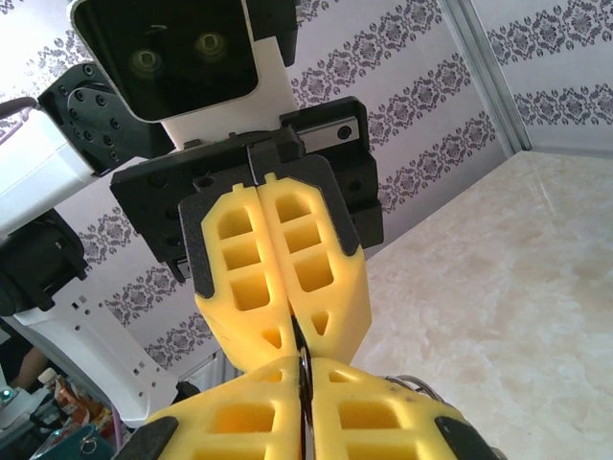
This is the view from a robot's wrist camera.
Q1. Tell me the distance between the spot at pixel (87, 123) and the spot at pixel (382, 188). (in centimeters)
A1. Straight line: 64.7 centimeters.

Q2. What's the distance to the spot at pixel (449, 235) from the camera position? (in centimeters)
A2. Roughly 67.4 centimeters.

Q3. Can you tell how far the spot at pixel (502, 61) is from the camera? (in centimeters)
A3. I'd say 71.8 centimeters.

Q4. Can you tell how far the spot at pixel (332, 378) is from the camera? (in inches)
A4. Roughly 3.2 inches.

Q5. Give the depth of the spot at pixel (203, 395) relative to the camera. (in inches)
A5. 2.8 inches.

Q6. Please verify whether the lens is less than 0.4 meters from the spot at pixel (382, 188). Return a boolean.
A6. false

